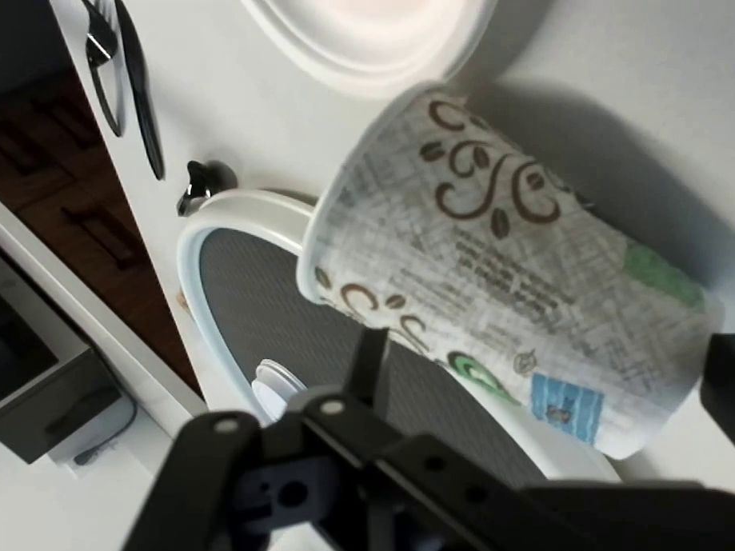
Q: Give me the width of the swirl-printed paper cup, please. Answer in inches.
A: Approximately 2.5 inches
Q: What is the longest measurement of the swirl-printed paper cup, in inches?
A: Approximately 4.3 inches
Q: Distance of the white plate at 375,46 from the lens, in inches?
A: Approximately 8.7 inches
